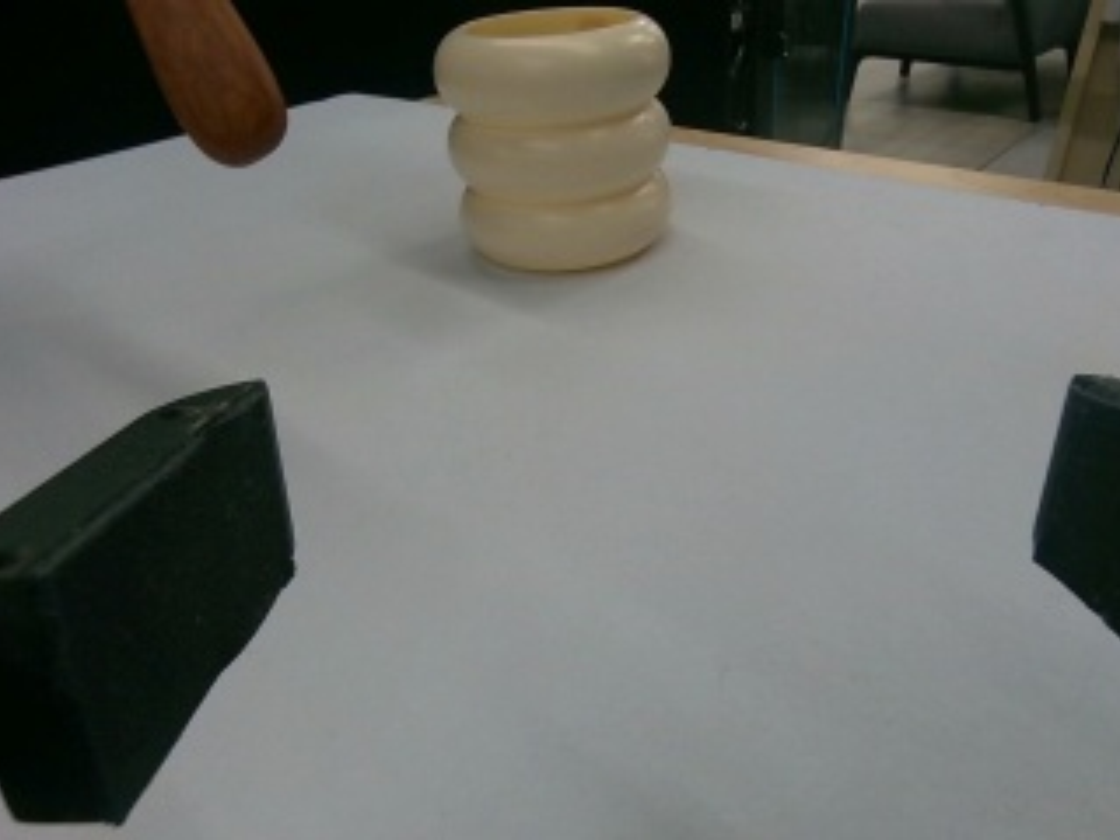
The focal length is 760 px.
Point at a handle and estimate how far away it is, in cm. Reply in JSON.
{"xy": [208, 64], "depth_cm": 20.8}
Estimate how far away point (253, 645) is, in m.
0.186
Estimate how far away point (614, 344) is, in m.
0.296
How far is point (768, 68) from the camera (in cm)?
156.9
